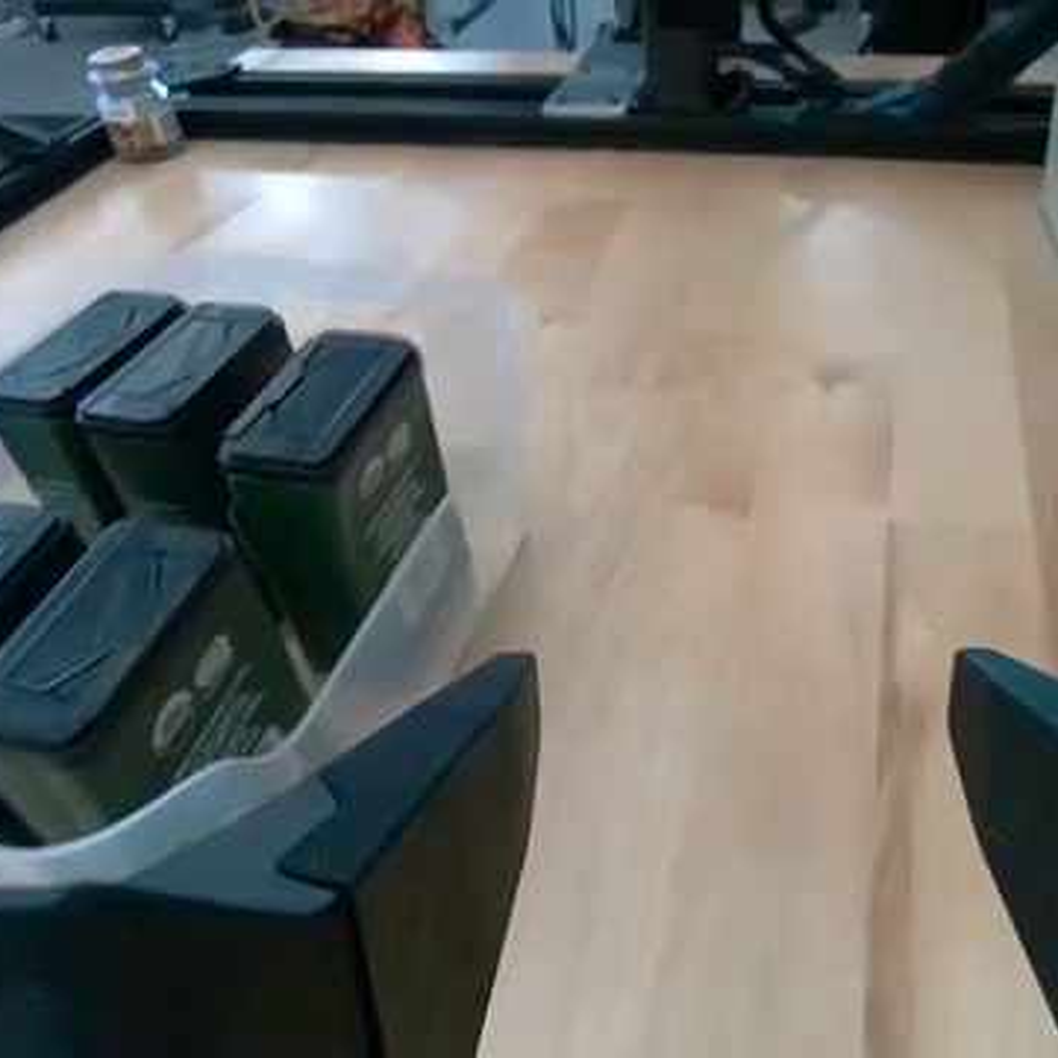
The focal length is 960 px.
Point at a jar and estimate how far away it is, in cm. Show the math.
Location: (130, 89)
Endpoints: (102, 112), (169, 91)
Size in pixels = √((169 - 102)² + (112 - 91)²) = 70 px
Real size ≈ 4.1 cm
Distance from the camera = focal length × real size / size in pixels = 960 × 4.1 / 70 = 56.2 cm
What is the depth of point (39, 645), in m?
0.179
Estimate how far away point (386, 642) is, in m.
0.257
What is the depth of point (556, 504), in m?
0.333
